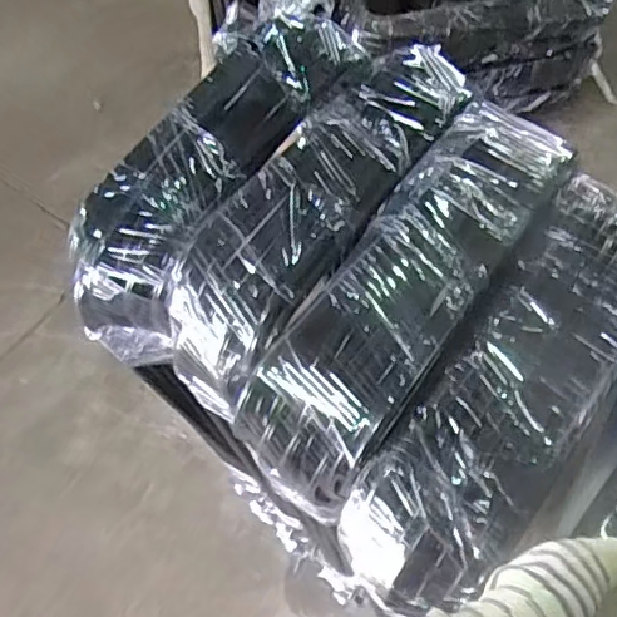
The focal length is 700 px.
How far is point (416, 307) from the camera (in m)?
0.498
